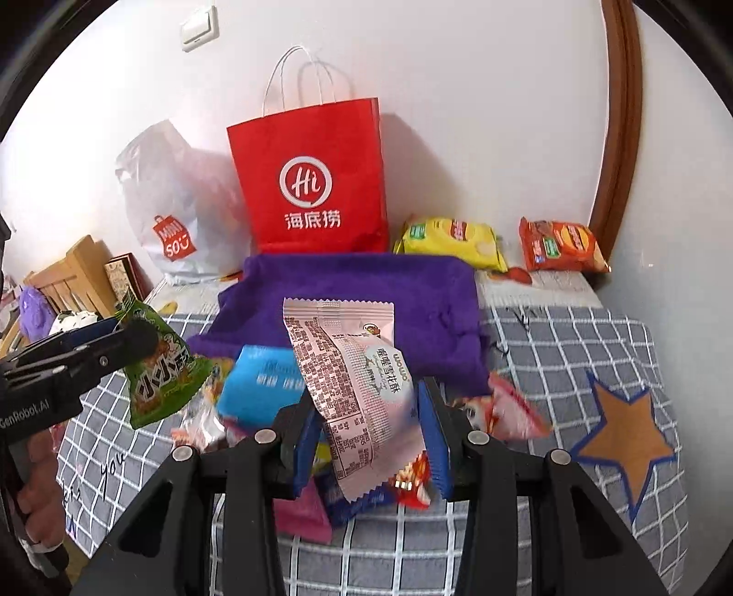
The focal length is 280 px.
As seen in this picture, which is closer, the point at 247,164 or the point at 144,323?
the point at 144,323

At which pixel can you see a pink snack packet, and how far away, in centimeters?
[362,394], 9.9 centimeters

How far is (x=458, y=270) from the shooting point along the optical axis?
0.395 metres

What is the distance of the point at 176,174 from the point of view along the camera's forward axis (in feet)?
1.086

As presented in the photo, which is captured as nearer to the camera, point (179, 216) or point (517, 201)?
point (179, 216)

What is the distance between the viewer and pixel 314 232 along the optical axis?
0.442 meters

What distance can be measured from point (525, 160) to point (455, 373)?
1.394 feet

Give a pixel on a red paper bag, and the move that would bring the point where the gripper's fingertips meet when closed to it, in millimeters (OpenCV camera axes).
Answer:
(312, 183), offset (-91, -230, 256)

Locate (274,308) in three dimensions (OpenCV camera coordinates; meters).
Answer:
(-0.146, -0.006, 0.404)

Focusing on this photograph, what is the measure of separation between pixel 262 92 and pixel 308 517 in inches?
23.81

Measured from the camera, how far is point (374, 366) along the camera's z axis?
0.106 metres

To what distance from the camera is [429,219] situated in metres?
0.485

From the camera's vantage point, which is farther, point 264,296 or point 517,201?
point 517,201

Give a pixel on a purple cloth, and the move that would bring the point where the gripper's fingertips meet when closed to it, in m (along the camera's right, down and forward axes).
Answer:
(366, 288), offset (-0.010, -0.071, 0.288)

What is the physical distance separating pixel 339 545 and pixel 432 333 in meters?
0.256

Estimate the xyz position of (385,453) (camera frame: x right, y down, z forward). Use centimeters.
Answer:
(0.5, 5.4, 9.9)

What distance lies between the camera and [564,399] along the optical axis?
0.253 metres

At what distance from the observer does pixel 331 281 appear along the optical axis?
17.23 inches

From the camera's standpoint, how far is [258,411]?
0.222m

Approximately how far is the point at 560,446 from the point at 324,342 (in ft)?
0.873
